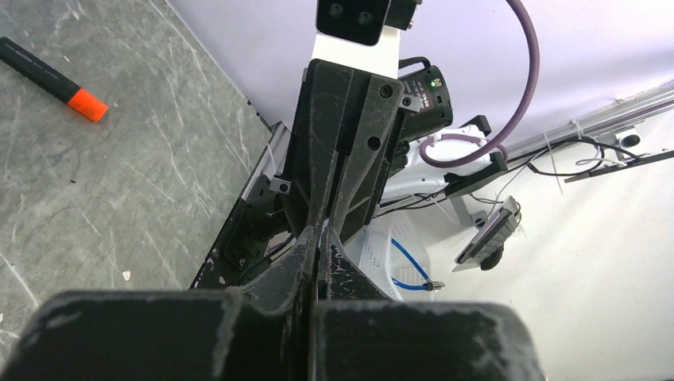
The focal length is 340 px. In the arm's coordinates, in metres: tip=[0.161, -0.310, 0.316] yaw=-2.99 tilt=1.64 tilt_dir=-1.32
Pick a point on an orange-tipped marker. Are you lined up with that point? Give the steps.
Orange-tipped marker: at (26, 63)
Where the gripper would land if lowered vertically: (13, 366)
Gap right in the picture: about -0.151 m (as if seen from straight overhead; perspective puts the point's pixel right of the landing spot)
Gap up in the picture: about 0.242 m
Picture right, in the arm's axes = (cos(yaw), sin(yaw)) = (cos(-2.99), sin(-2.99)) = (-0.989, -0.151)
Picture up, in the arm's axes = (-sin(yaw), cos(yaw)) = (0.151, -0.989)
Move = gap right * picture right + gap up * picture up = -0.151 * (-0.989, -0.151) + 0.242 * (0.151, -0.989) = (0.186, -0.217) m
Goal = tip + move = (0.161, -0.310) + (0.186, -0.217) = (0.347, -0.527) m
Distance to move = sqrt(0.186^2 + (-0.217)^2) = 0.286 m
Lined up (within 0.02 m)? 0.286 >= 0.02, so no
